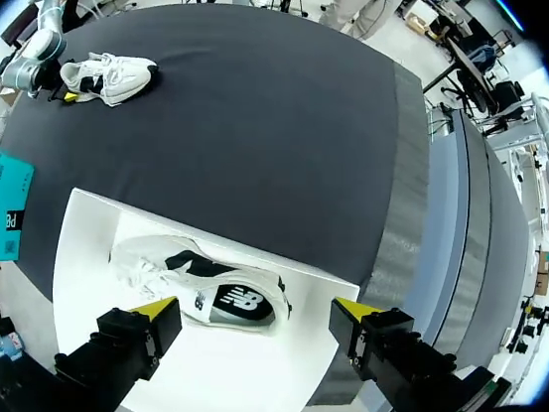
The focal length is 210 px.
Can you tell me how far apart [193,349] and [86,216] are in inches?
11.46

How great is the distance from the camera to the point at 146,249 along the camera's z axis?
0.862 feet

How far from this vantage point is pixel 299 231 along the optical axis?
1.158 ft

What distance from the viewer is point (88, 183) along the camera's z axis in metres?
0.304

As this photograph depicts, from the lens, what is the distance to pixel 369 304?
14.15 inches

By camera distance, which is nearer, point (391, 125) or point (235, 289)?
point (235, 289)

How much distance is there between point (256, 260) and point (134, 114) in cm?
38.6

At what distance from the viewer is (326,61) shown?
1.384 ft

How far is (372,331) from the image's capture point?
0.211ft

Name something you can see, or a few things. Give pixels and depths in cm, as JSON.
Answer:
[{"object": "grey edge strip", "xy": [407, 177], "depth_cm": 41.1}]

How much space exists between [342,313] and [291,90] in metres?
0.420

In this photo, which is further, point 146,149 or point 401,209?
point 401,209

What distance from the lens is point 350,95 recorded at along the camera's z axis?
414 millimetres

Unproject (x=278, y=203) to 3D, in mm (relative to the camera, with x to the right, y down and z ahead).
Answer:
(7, -5, 354)

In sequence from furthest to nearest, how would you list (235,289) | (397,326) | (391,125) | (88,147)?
(391,125) → (88,147) → (235,289) → (397,326)

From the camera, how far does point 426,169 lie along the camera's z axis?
42.8cm

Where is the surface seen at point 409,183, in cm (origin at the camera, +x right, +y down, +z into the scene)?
(31.2, -5.8, 41.0)

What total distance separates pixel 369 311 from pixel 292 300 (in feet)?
0.900
